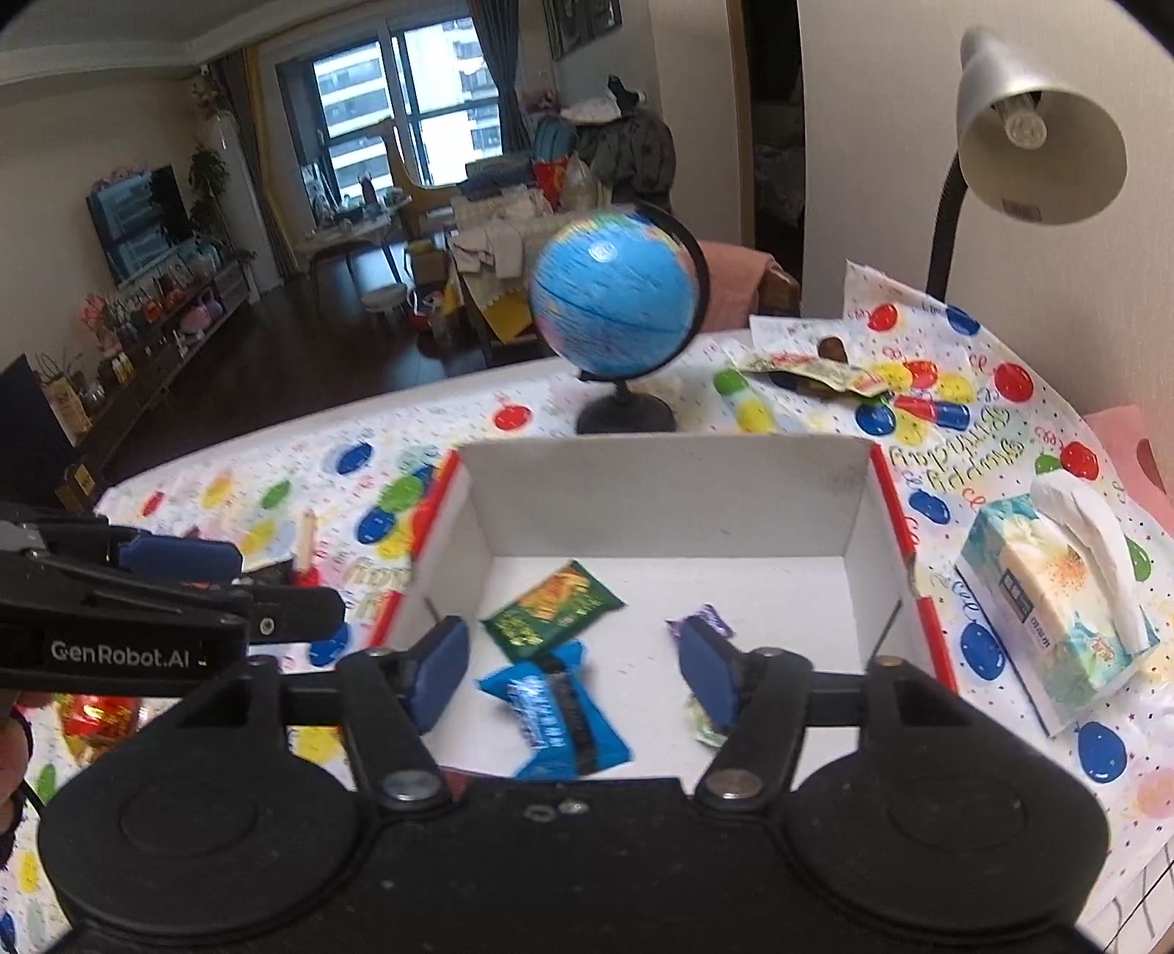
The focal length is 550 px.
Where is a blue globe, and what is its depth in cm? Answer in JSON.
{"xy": [613, 282], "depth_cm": 38.1}
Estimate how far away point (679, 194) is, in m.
1.85
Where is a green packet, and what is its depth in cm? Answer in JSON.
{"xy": [569, 601], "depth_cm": 37.2}
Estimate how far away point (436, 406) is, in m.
0.61
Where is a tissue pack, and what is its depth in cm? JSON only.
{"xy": [1037, 584], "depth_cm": 24.9}
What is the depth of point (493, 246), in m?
1.78
